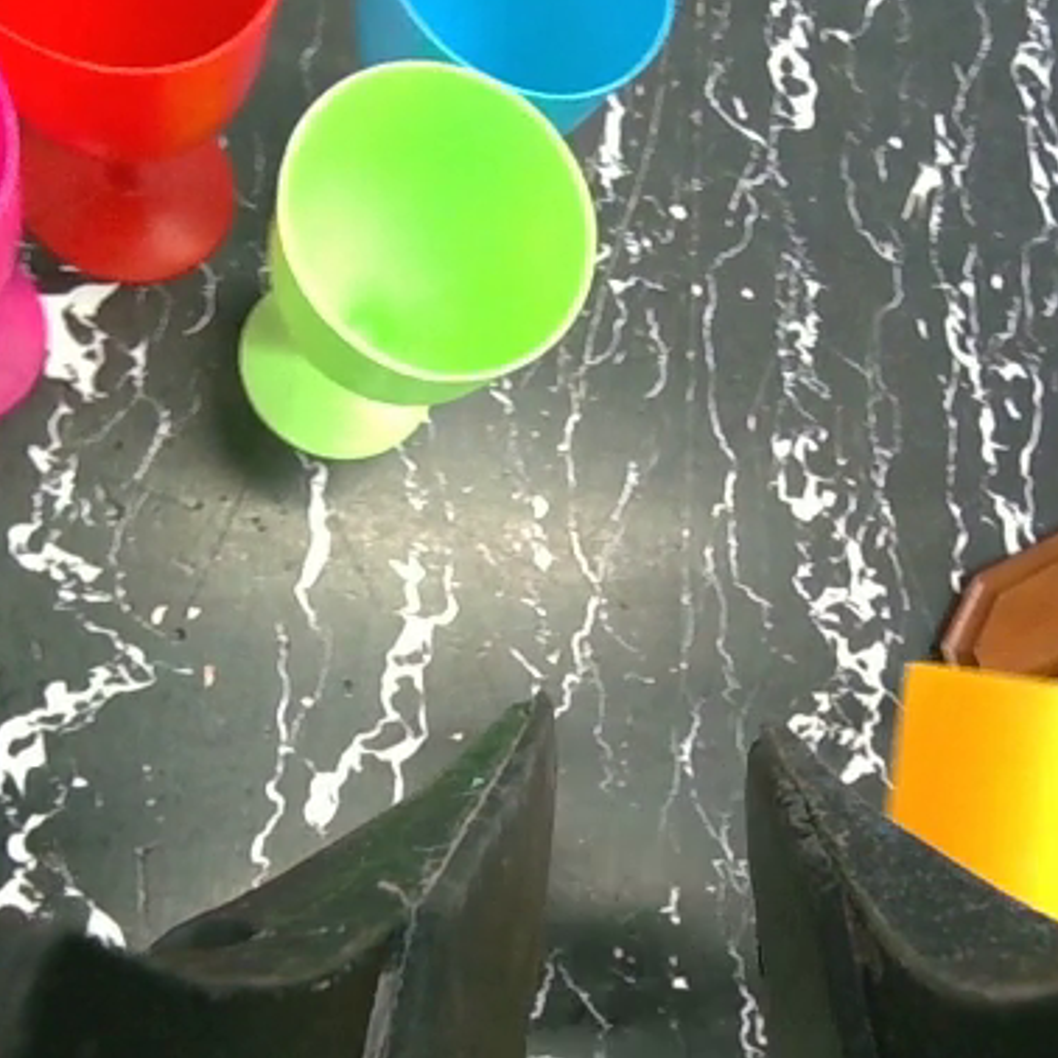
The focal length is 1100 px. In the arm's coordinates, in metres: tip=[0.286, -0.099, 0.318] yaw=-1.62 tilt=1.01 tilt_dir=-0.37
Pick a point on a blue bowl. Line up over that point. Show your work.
Blue bowl: pixel (552, 6)
Spot straight below the gripper: (297, 687)
Gap right in the image ≈ 0.053 m
Gap up in the image ≈ 0.219 m
Image right, in the arm's axes = (cos(yaw), sin(yaw)) = (cos(-1.62), sin(-1.62)) = (-0.049, -0.999)
Image up, in the arm's axes = (-sin(yaw), cos(yaw)) = (0.999, -0.049)
Move = gap right × image right + gap up × image up = 0.053 × (-0.049, -0.999) + 0.219 × (0.999, -0.049) = (0.216, -0.064) m
Goal = tip + move = (0.286, -0.099) + (0.216, -0.064) = (0.502, -0.163) m
Distance to move = √(0.216² + (-0.064)²) = 0.225 m
Already lined up (within 0.02 m)? 0.225 ≥ 0.02, so no
